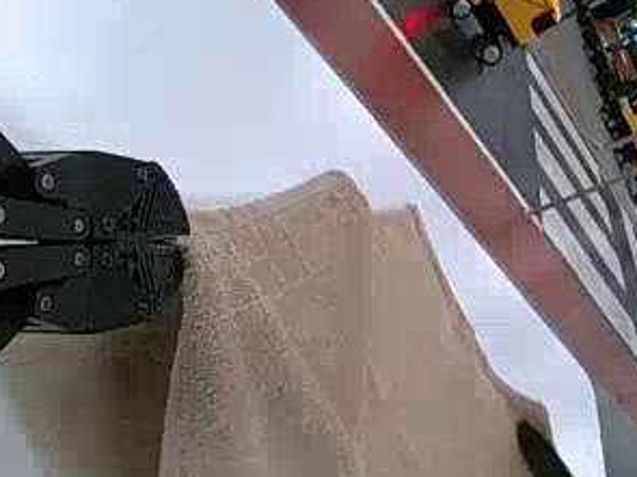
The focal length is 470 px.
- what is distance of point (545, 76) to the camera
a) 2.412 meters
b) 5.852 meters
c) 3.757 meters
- b)
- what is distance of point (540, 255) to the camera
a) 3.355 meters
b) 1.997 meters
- a)
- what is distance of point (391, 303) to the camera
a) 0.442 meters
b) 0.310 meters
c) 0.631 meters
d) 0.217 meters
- a)
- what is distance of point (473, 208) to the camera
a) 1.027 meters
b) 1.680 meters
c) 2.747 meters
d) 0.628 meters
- c)
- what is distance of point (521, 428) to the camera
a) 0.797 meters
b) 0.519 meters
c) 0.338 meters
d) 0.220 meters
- b)
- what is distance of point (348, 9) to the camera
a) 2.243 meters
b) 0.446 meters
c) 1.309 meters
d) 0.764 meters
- a)
